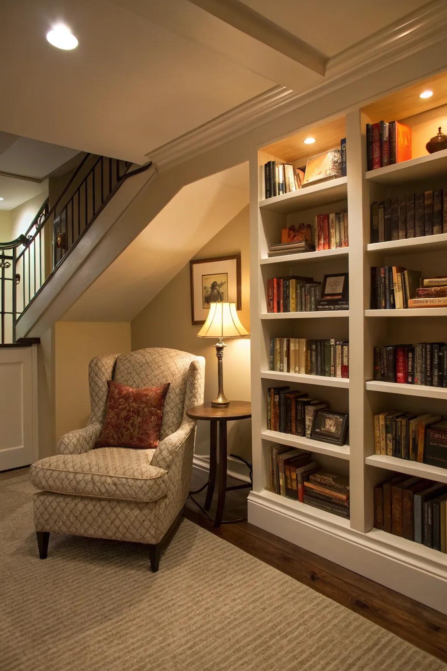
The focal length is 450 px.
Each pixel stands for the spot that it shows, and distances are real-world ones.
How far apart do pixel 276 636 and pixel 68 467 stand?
4.23 feet

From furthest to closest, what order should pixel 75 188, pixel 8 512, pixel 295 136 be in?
1. pixel 75 188
2. pixel 8 512
3. pixel 295 136

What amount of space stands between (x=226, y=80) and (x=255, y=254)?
3.06ft

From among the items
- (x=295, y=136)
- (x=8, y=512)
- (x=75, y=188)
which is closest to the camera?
(x=295, y=136)

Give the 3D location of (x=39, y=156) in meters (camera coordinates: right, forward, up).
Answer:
(-1.97, 4.81, 1.92)

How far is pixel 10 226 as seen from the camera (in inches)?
267

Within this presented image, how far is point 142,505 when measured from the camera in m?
2.25

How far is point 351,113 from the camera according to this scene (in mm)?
2168

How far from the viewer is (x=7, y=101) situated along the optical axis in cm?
240

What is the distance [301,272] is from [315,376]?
76 centimetres

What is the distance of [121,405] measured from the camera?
2.88 meters

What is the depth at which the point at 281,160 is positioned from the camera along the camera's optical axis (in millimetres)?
2850

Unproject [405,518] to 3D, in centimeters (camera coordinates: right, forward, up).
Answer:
(86, 211, -86)

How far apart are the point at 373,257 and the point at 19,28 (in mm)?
1838

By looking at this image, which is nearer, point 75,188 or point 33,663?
point 33,663

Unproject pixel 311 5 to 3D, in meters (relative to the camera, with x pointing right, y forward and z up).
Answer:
(0.34, 1.73, 1.27)

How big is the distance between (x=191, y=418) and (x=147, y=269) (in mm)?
1508

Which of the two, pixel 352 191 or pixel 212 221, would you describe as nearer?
pixel 352 191

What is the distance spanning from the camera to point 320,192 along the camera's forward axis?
2370mm

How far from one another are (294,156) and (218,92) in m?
0.67

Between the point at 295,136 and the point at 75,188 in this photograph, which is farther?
the point at 75,188

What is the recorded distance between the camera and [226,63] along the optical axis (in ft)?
6.87

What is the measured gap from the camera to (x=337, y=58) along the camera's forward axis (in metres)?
2.08
